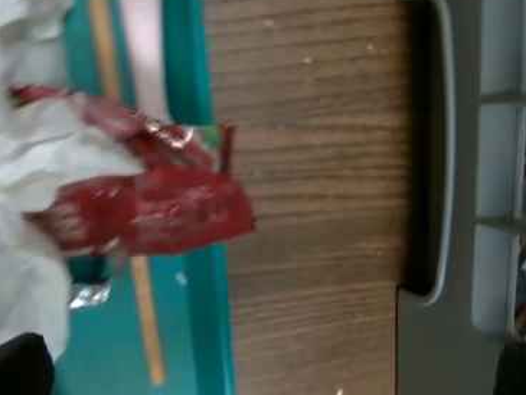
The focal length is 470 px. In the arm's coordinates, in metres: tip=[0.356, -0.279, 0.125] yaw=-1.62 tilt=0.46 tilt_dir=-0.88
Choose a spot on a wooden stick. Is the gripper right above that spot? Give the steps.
Wooden stick: pixel (98, 10)
Spot straight below the gripper: (193, 251)
Gap right in the image ≈ -0.030 m
Gap up in the image ≈ 0.091 m
Image right, in the arm's axes = (cos(yaw), sin(yaw)) = (cos(-1.62), sin(-1.62)) = (-0.049, -0.999)
Image up, in the arm's axes = (-sin(yaw), cos(yaw)) = (0.999, -0.049)
Move = gap right · image right + gap up · image up = -0.030 · (-0.049, -0.999) + 0.091 · (0.999, -0.049) = (0.092, 0.026) m
Target = tip + move = (0.356, -0.279) + (0.092, 0.026) = (0.448, -0.253) m
Length of the move = √(0.092² + 0.026²) = 0.096 m
Lined up (within 0.02 m)? 0.096 ≥ 0.02, so no
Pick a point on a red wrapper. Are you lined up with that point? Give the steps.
Red wrapper: pixel (163, 212)
Spot straight below the gripper: (193, 251)
Gap right in the image ≈ -0.011 m
Gap up in the image ≈ 0.015 m
Image right, in the arm's axes = (cos(yaw), sin(yaw)) = (cos(-1.62), sin(-1.62)) = (-0.049, -0.999)
Image up, in the arm's axes = (-sin(yaw), cos(yaw)) = (0.999, -0.049)
Move = gap right · image right + gap up · image up = -0.011 · (-0.049, -0.999) + 0.015 · (0.999, -0.049) = (0.016, 0.010) m
Target = tip + move = (0.356, -0.279) + (0.016, 0.010) = (0.372, -0.269) m
Length of the move = √(0.016² + 0.010²) = 0.019 m
Lined up (within 0.02 m)? 0.019 < 0.02, so yes
